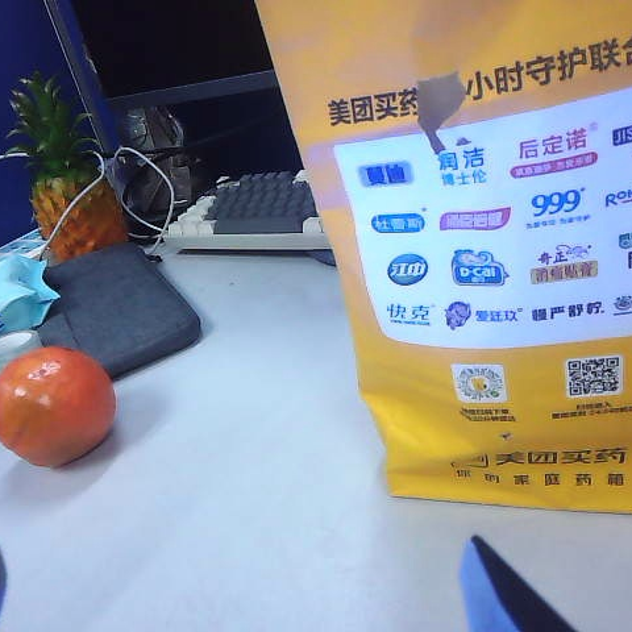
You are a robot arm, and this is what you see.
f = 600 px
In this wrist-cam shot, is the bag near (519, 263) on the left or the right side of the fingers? Right.
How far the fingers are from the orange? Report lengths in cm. 31.3 cm.
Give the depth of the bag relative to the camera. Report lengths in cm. 21.1 cm.
